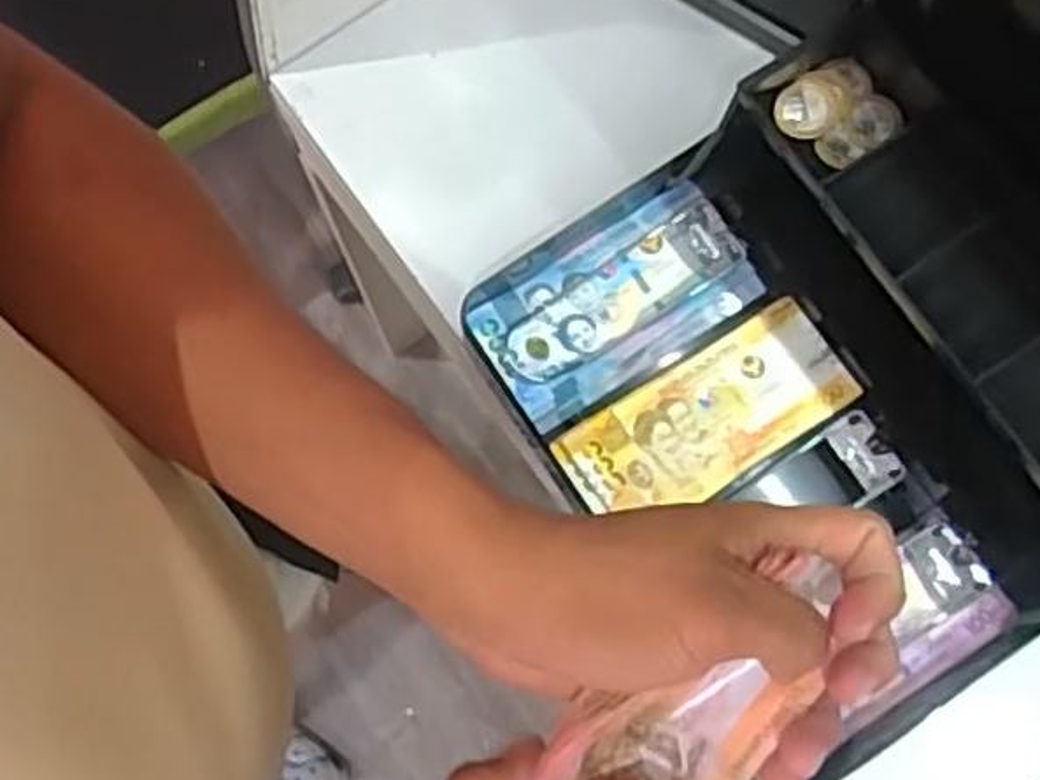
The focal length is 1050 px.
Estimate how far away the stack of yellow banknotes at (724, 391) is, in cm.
56.4
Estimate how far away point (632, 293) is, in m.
0.581
